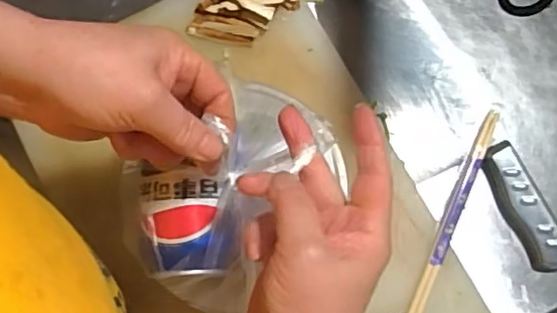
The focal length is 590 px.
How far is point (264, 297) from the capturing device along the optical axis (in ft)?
0.97

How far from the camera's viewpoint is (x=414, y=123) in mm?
538

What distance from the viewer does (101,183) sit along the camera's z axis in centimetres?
50.2

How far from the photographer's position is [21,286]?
21.6 centimetres

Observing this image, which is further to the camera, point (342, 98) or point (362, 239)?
point (342, 98)

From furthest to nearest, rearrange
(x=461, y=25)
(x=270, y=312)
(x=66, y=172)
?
(x=461, y=25) → (x=66, y=172) → (x=270, y=312)

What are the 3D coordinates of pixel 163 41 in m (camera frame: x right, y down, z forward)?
(-0.061, -0.061, 0.312)

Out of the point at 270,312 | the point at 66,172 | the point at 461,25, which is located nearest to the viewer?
the point at 270,312

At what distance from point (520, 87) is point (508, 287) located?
179mm

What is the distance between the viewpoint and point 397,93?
539mm

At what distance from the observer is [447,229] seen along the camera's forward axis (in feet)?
1.62

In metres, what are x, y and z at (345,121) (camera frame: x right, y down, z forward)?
(0.059, -0.031, 0.520)

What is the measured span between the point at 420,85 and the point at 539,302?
211 millimetres

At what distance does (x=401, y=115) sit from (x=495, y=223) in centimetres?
12.4

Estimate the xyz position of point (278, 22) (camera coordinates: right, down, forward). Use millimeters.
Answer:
(0, -121, 533)

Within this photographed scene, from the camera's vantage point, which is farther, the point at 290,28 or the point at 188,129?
the point at 290,28

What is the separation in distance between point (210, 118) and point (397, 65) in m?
0.26

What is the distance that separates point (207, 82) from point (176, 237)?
10.1 cm

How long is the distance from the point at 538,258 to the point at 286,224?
29.5 centimetres

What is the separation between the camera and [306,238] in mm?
296

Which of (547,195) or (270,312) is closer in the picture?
(270,312)

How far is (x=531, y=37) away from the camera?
550 millimetres

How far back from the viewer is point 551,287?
1.675 feet
